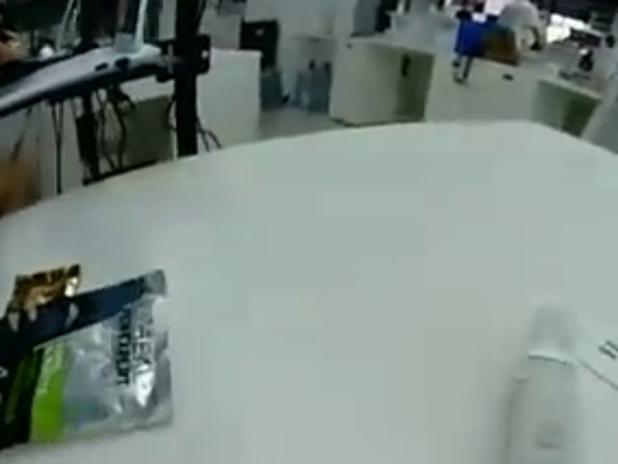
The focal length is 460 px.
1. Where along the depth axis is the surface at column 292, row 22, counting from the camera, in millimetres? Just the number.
3931
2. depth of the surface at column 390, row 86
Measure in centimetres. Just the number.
363.0
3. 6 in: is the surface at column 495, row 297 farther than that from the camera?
Yep.
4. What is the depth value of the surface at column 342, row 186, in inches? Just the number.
17.5
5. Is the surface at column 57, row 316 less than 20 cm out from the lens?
Nope.
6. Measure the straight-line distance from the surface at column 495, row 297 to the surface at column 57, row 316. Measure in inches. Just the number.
11.1
